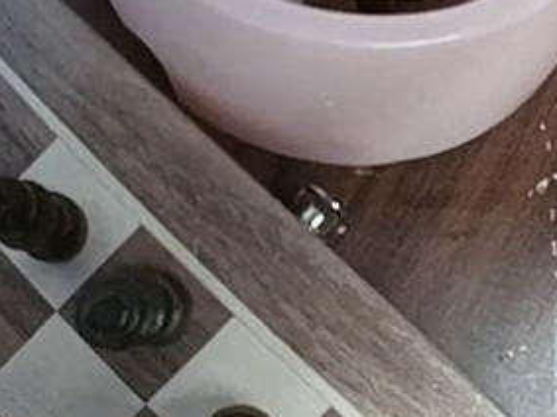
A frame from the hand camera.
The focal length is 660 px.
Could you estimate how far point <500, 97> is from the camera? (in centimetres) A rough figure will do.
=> 16 centimetres
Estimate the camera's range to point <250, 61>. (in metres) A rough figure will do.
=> 0.14 metres
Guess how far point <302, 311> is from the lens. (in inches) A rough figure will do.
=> 6 inches
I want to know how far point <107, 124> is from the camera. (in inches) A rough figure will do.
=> 6 inches
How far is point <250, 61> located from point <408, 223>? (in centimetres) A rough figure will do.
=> 7 centimetres
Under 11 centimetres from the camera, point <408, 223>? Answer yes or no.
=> no
